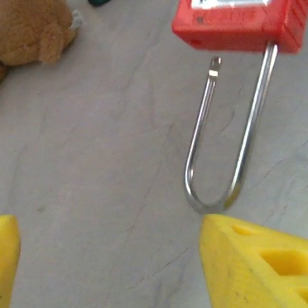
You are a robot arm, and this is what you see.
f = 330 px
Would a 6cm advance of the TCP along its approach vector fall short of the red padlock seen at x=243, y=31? No.
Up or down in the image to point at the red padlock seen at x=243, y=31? up
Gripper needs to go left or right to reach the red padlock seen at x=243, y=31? right
